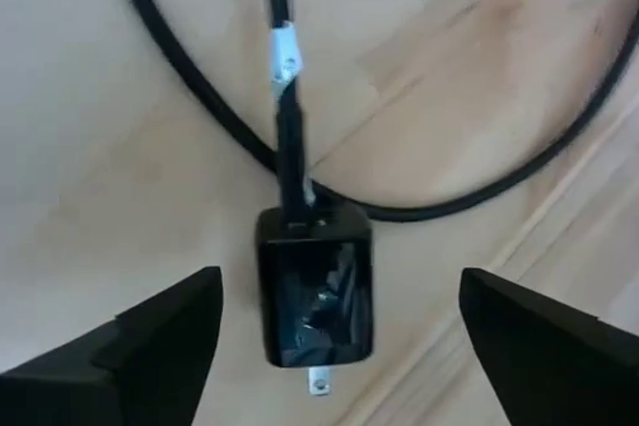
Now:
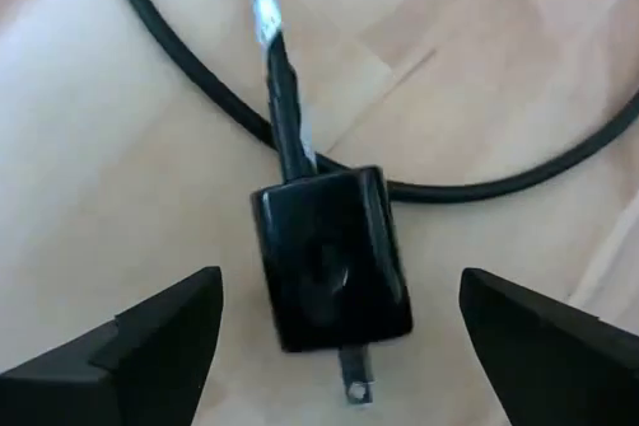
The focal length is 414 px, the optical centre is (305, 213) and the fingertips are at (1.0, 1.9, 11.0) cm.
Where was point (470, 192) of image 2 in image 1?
[422, 213]
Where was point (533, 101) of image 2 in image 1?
[483, 135]
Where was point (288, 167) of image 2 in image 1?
[287, 201]
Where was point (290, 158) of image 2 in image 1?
[291, 193]
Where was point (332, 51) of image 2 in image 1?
[331, 70]
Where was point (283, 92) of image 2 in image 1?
[290, 133]
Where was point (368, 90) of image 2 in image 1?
[357, 112]
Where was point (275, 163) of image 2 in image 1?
[269, 183]
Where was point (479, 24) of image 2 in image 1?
[458, 59]
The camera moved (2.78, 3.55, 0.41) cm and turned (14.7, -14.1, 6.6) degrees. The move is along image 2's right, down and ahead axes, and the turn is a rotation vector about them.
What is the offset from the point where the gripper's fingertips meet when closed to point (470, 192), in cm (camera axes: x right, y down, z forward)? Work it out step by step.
In image 1: (422, 213)
Lens distortion: small
Without the rotation = (422, 213) rotated by (-14.7, 14.1, -6.6) degrees = (555, 306)
Parallax in y = 306 − 192 = 114 px
Pixels from centre = 306 − 213 = 93 px
Depth = (focal length × move down − pixels from centre × move ahead) ÷ parallax = (414 × 3.55 − 93 × 0.41) ÷ 114 = (1469.7 − 38.13) ÷ 114 = 1431.57 ÷ 114 = 12.6 cm
Right of the camera = (x − centre x) × depth ÷ focal length = (470 − 305) × 12.6 ÷ 414 = 5.0 cm
Down from the camera = (y − centre y) × depth ÷ focal length = (192 − 213) × 12.6 ÷ 414 = -0.6 cm
From the fingertips = (right, down, depth) − fingertips = (5.0, -0.6, 12.6) − (1.0, 1.9, 11.0) = (4.0, -2.5, 1.6) cm
If I closed now, would that point be between the fingertips? no
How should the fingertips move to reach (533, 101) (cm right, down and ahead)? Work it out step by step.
In image 1: (483, 135)
Lens distortion: small
Without the rotation = (483, 135) rotated by (-14.7, 14.1, -6.6) degrees = (609, 210)
Parallax in y = 210 − 101 = 109 px
Pixels from centre = 210 − 213 = -3 px
Depth = (focal length × move down − pixels from centre × move ahead) ÷ parallax = (414 × 3.55 − (-3) × 0.41) ÷ 109 = (1469.7 − (-1.23)) ÷ 109 = 1470.93 ÷ 109 = 13.5 cm
Right of the camera = (x − centre x) × depth ÷ focal length = (533 − 305) × 13.5 ÷ 414 = 7.4 cm
Down from the camera = (y − centre y) × depth ÷ focal length = (101 − 213) × 13.5 ÷ 414 = -3.7 cm
From the fingertips = (right, down, depth) − fingertips = (7.4, -3.7, 13.5) − (1.0, 1.9, 11.0) = (6.4, -5.6, 2.5) cm
If I closed now, would that point be between the fingertips? no
